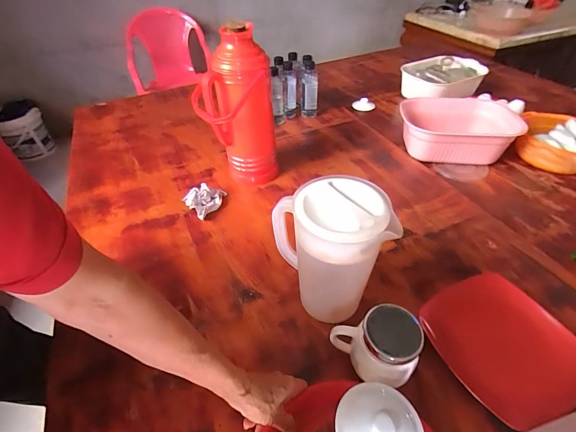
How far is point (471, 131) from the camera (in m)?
0.85
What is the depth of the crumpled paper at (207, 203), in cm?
73.4
